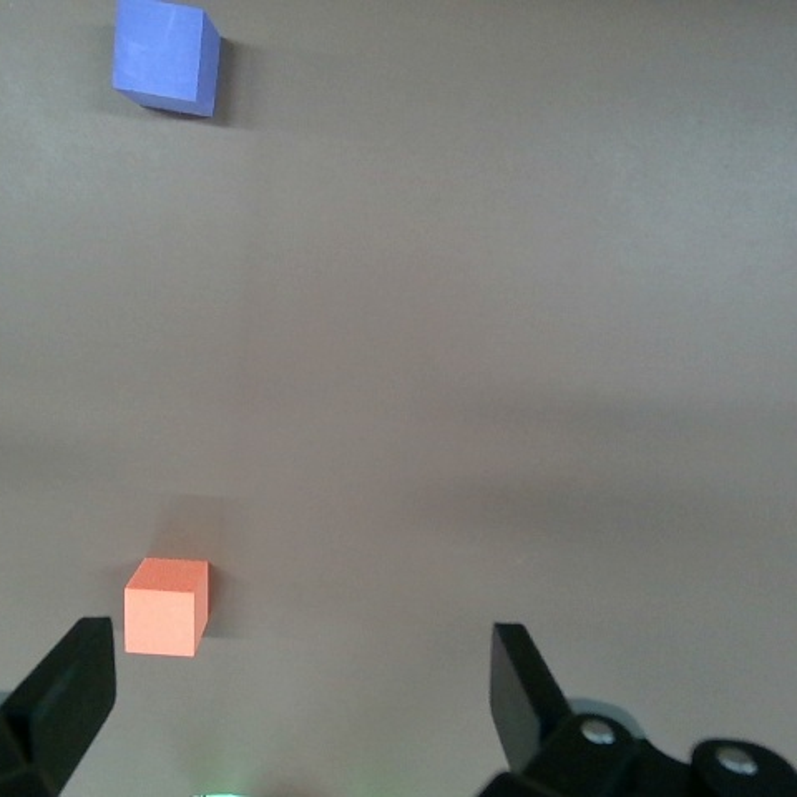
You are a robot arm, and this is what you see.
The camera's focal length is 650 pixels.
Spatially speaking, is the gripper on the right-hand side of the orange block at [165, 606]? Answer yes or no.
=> yes
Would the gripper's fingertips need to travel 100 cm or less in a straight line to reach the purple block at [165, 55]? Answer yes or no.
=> yes
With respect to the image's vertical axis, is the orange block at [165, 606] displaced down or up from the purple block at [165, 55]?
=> down
